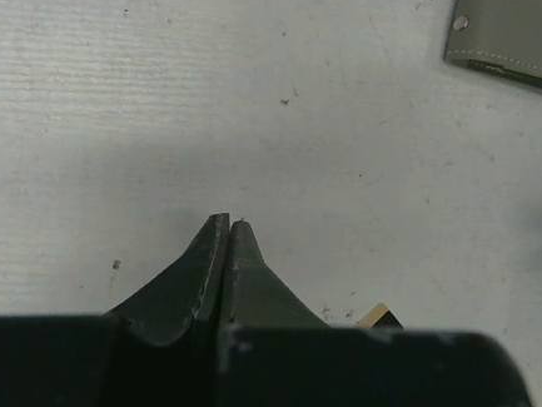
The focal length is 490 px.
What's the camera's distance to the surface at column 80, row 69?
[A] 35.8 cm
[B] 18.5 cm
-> B
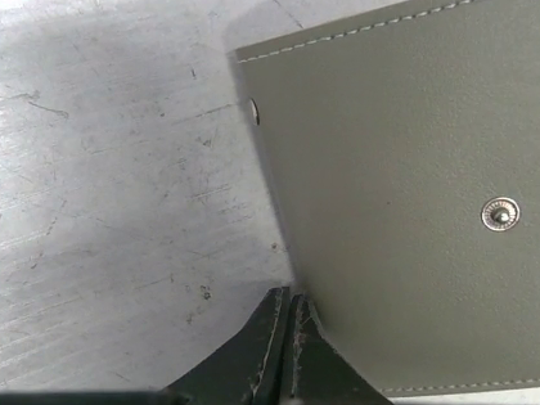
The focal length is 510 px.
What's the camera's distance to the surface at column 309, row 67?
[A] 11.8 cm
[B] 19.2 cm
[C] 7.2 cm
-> A
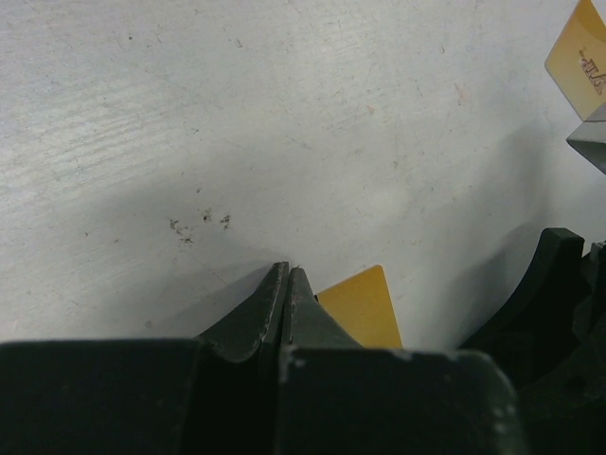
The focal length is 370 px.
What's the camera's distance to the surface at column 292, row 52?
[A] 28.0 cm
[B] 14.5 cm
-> B
